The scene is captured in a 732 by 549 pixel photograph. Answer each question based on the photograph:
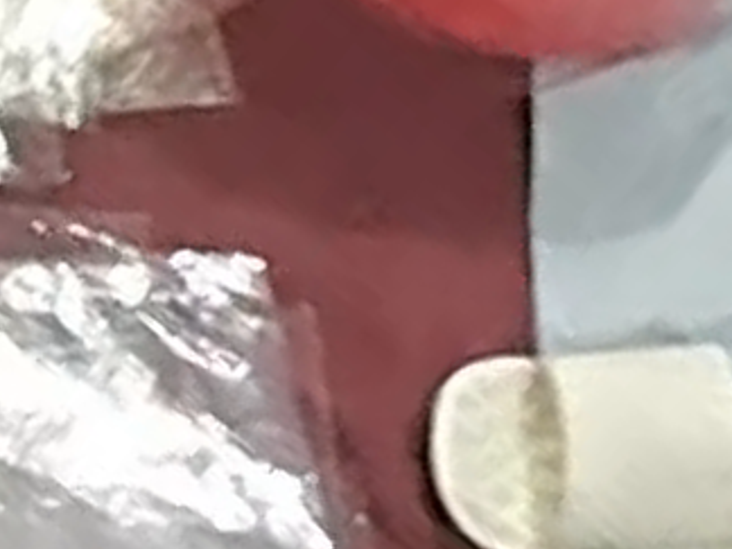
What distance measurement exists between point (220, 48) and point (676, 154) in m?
0.22

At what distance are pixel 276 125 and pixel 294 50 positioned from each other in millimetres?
48

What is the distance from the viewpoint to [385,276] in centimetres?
76.2

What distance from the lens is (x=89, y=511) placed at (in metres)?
0.64

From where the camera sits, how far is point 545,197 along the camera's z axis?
0.81 meters

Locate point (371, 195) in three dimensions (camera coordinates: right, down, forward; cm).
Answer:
(0.2, -3.4, 78.3)

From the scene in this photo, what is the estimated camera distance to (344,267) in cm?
75.8

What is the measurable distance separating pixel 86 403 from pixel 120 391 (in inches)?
0.62

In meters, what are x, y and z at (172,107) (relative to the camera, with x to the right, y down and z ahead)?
(-0.085, -0.074, 0.775)

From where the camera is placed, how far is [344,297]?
746mm

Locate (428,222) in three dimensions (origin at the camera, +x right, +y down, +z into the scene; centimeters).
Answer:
(2.6, -2.2, 78.5)

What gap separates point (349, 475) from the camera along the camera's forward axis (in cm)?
69.5

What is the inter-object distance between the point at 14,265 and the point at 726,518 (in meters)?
0.30

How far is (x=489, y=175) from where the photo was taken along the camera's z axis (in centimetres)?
81.2

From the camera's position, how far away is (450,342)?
75.1cm

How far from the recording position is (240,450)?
68.1 centimetres

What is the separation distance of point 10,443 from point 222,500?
8.3 centimetres

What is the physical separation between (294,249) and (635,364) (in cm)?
14.7
